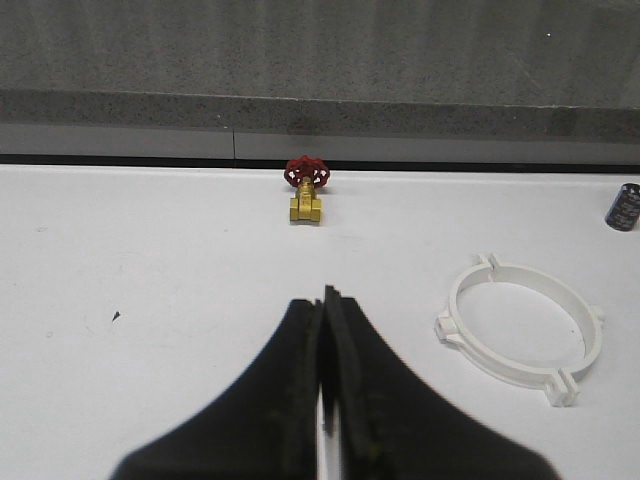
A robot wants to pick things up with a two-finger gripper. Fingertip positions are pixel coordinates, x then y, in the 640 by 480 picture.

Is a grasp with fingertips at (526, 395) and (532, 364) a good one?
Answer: Yes

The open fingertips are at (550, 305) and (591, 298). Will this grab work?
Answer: Yes

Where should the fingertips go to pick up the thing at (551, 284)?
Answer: [[570, 347], [609, 365]]

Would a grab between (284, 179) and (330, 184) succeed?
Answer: No

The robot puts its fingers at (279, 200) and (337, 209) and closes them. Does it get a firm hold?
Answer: Yes

